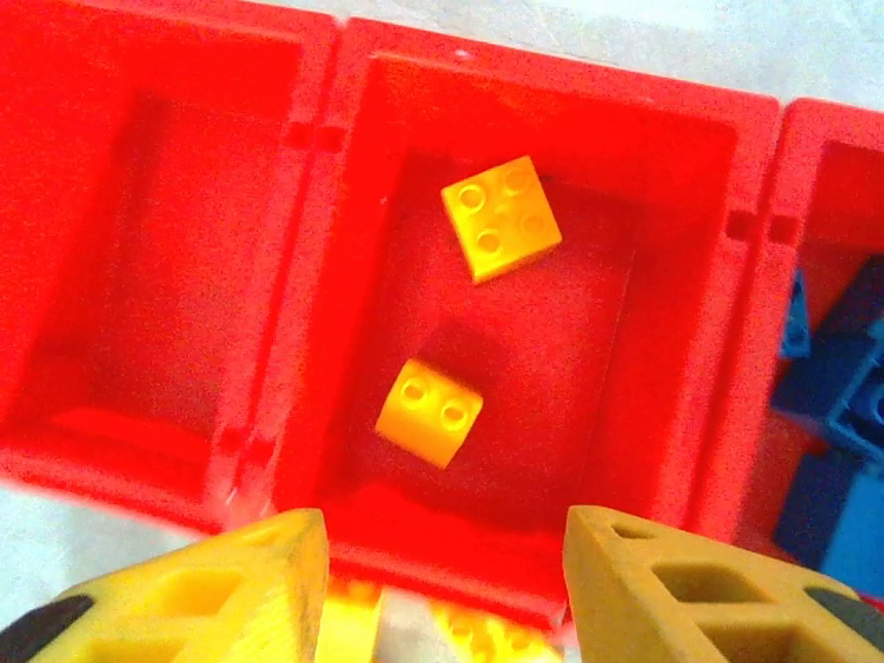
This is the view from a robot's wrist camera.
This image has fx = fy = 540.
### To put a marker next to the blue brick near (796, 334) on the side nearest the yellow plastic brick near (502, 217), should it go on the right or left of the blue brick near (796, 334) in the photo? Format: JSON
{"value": "left"}

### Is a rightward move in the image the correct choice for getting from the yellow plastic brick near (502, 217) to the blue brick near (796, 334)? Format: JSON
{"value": "yes"}

